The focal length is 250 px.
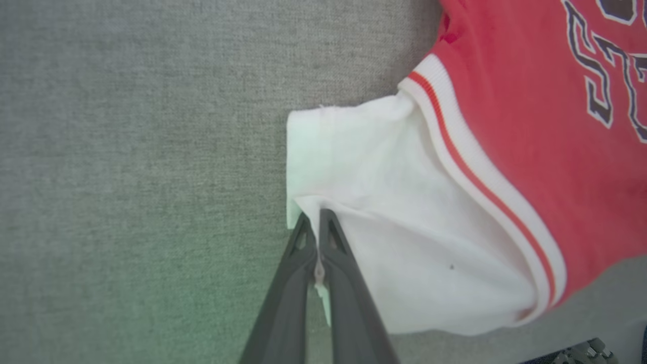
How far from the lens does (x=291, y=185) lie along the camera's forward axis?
9.6 cm

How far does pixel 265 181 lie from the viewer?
0.321 ft

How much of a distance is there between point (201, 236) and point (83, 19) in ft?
0.30

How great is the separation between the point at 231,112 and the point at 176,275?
0.221 ft

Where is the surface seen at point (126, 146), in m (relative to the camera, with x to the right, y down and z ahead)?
(-0.072, -0.010, 0.088)

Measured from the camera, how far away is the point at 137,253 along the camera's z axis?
0.301ft

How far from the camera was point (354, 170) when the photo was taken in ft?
0.32

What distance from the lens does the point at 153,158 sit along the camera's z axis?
0.09 metres

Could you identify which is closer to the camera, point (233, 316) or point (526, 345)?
point (233, 316)

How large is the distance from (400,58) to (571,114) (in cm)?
9.3

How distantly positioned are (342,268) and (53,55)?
0.13 metres

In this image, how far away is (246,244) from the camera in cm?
9.9

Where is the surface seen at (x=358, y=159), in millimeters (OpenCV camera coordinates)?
(14, -5, 96)

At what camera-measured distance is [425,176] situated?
101mm

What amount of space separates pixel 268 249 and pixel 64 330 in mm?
87

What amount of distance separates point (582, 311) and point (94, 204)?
0.905ft

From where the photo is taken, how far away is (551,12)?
11.6cm

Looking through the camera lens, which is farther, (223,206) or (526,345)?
(526,345)

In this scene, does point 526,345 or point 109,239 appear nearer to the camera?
point 109,239

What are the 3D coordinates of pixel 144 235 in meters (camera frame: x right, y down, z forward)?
(-0.067, 0.024, 0.092)

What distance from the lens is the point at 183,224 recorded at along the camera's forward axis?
0.09 metres
